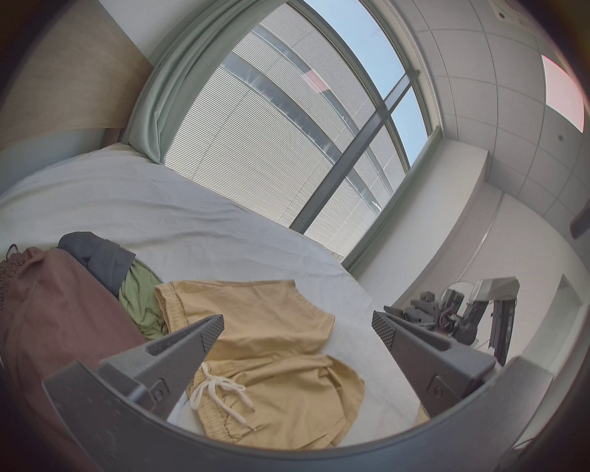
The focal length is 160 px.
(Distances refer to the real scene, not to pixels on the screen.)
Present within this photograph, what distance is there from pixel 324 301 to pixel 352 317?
179 millimetres

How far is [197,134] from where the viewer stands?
82.4 cm

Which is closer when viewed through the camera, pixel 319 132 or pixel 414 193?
pixel 319 132

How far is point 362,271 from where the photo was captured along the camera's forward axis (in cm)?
203.6

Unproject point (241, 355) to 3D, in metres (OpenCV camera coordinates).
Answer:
(-0.092, 0.207, 0.230)

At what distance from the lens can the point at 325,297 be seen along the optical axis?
68.6cm

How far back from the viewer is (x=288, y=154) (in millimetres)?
1223

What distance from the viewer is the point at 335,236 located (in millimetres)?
1876

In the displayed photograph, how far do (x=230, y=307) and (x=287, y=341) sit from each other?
5.70 inches

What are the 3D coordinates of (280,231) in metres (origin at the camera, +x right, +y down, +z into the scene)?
(-0.103, -0.037, 1.171)

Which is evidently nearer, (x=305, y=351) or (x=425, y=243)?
(x=305, y=351)

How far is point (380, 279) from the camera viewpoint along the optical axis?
73.00 inches

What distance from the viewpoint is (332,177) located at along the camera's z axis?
146.8cm

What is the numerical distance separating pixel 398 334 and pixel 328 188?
4.993ft

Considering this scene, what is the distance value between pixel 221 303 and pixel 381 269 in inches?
80.51

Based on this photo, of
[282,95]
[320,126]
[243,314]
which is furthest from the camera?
[320,126]

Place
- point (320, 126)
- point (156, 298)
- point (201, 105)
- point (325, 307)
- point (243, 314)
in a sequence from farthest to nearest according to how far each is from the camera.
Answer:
point (320, 126) → point (201, 105) → point (325, 307) → point (243, 314) → point (156, 298)

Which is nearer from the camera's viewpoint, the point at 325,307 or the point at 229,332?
the point at 229,332

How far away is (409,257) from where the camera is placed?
1686 mm

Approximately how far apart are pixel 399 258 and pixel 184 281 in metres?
2.149

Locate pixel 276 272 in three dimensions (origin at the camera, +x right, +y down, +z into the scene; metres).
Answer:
(-0.072, 0.140, 0.619)

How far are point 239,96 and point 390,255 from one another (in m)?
2.242

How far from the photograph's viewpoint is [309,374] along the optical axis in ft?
0.888
